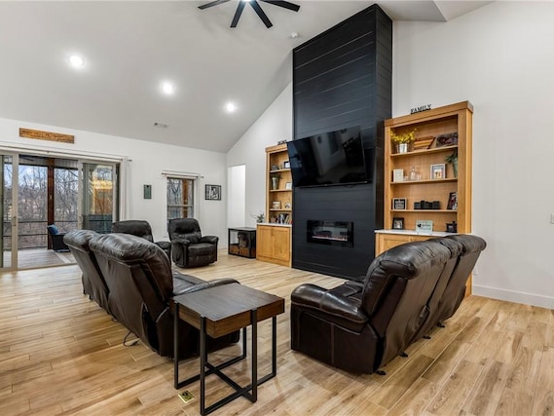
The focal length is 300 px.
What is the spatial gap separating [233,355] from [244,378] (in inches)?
14.5

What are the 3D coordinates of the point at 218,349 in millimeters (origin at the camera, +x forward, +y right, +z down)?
(2549, -501, 1206)

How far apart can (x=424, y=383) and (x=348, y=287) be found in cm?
87

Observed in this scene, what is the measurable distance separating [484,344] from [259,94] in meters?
5.94

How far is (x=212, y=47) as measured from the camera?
524 centimetres

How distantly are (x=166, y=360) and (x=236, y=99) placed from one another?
5.65 metres

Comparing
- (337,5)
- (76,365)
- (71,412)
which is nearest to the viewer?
(71,412)

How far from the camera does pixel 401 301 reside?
1.89 metres

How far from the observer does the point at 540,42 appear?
3745 mm

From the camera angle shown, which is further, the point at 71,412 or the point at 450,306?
the point at 450,306

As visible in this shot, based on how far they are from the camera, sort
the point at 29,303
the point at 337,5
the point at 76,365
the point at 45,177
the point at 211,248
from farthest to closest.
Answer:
the point at 45,177
the point at 211,248
the point at 337,5
the point at 29,303
the point at 76,365

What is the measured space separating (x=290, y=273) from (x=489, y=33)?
4603mm

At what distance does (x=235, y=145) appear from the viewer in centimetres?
825

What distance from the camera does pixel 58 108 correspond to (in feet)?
17.9

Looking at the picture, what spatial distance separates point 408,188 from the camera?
16.0 ft

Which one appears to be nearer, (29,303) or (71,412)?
(71,412)

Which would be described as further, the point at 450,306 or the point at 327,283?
the point at 327,283

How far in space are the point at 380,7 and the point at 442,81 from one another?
1.47 meters

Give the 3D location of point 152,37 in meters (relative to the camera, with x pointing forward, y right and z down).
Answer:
(4.73, -1.99, -2.71)

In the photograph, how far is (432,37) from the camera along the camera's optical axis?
15.1ft

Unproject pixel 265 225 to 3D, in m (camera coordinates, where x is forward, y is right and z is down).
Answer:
(6.52, -0.26, 0.38)

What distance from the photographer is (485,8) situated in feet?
13.5

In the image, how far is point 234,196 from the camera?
8.82 meters
